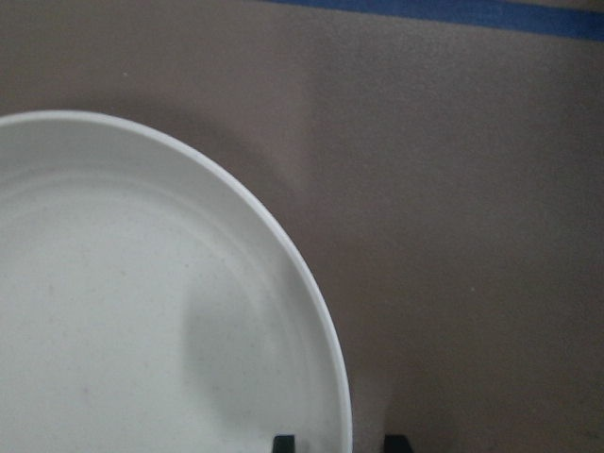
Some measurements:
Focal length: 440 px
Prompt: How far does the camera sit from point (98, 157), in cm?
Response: Somewhere near 15.6 cm.

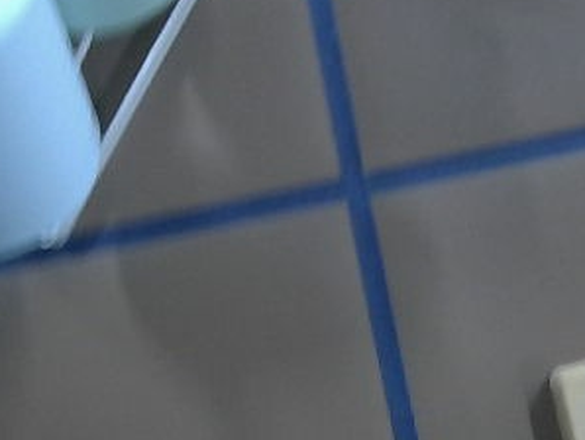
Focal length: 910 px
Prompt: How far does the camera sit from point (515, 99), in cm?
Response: Somewhere near 36.5 cm.

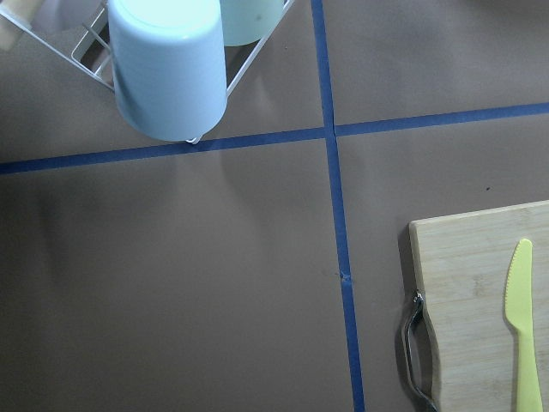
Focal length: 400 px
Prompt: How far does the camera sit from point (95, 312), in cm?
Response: Somewhere near 35.0 cm.

